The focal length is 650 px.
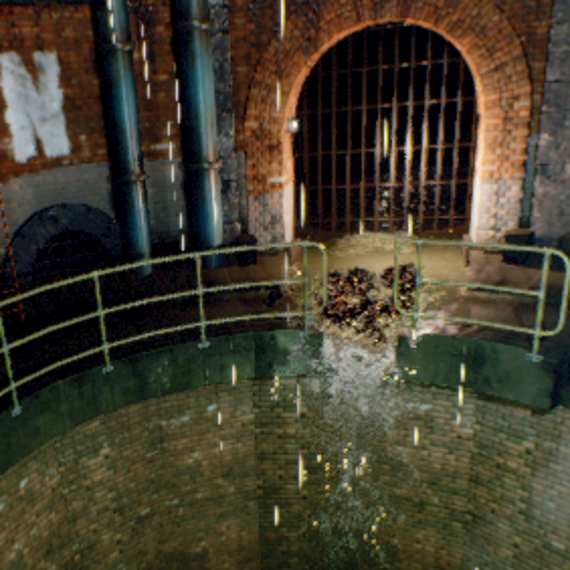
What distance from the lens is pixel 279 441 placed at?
9943mm

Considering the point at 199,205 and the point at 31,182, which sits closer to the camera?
the point at 31,182

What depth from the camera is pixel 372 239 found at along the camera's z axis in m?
14.9

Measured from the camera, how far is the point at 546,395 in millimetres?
8178

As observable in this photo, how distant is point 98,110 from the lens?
10.9 meters

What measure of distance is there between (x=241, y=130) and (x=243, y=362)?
15.1ft

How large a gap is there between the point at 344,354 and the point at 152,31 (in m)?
6.19

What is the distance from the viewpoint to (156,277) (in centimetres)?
1132

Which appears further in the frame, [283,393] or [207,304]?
[207,304]

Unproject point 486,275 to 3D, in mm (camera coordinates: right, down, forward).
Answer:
(3014, -61, 10874)

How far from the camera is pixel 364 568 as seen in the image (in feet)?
34.6

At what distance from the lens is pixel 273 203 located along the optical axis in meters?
12.2

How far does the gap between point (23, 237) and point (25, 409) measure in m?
4.18

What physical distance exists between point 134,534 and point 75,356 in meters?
3.30

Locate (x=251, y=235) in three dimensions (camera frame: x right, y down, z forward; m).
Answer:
(-0.70, -0.84, 12.01)

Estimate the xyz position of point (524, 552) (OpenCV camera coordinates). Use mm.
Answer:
(3179, 3691, 9105)

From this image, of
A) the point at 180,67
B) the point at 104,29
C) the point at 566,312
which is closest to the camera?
the point at 566,312

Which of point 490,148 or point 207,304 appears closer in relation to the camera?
point 207,304

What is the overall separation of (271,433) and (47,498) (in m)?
3.56

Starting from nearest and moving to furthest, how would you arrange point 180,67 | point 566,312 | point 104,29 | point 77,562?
point 77,562 < point 566,312 < point 104,29 < point 180,67

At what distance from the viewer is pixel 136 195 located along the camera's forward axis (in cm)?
1093

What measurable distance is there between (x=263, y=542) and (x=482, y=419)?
4.05m

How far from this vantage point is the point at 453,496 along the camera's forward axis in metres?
9.63
